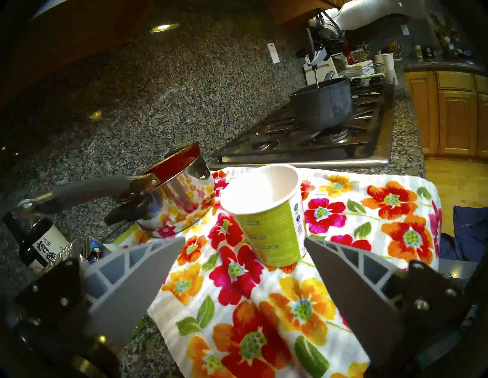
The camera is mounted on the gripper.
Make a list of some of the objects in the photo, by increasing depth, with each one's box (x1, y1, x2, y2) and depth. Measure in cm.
floral cloth towel: [148, 167, 441, 378]; 18.6 cm
white paper cup: [220, 164, 306, 267]; 22.8 cm
stainless steel saucepan: [18, 143, 214, 237]; 31.0 cm
gas stove: [207, 81, 394, 170]; 32.0 cm
black cooking pot: [289, 78, 353, 131]; 38.1 cm
white paper cup: [382, 53, 394, 71]; 98.2 cm

